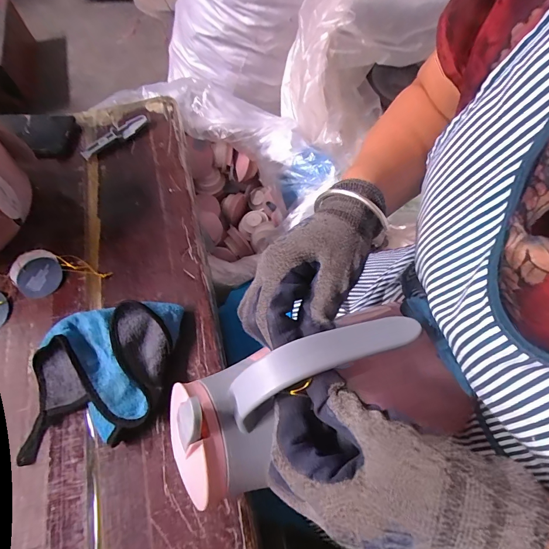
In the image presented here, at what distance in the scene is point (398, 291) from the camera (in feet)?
1.246

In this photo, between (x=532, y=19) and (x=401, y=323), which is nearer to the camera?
(x=532, y=19)

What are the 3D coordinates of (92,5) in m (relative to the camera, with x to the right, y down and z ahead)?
(-0.947, -1.397, 1.812)

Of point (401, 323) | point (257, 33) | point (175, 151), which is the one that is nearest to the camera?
point (401, 323)

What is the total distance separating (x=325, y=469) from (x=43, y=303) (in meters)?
0.359

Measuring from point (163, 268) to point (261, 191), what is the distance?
0.474m

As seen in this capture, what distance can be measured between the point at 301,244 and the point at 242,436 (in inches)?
5.44

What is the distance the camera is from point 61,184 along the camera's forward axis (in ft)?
1.547

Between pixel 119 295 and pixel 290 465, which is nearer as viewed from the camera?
pixel 290 465

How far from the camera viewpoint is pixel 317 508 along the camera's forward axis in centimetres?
18.4

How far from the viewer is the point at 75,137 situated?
0.505m

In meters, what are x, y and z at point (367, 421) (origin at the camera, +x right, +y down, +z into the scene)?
(0.053, 0.084, 0.199)

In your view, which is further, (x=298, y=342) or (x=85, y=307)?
(x=85, y=307)

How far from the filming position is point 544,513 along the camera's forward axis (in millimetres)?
159

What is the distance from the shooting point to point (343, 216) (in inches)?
10.12

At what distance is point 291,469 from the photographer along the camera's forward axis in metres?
0.196

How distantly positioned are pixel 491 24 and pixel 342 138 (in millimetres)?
420

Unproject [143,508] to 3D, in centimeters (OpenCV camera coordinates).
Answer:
(-11.3, 20.3, 30.1)

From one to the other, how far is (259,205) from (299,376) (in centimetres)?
66.8

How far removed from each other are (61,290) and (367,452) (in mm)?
369

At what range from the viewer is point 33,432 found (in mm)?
325

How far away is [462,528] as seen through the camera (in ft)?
0.532

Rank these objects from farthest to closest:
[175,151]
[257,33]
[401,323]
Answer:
[257,33]
[175,151]
[401,323]
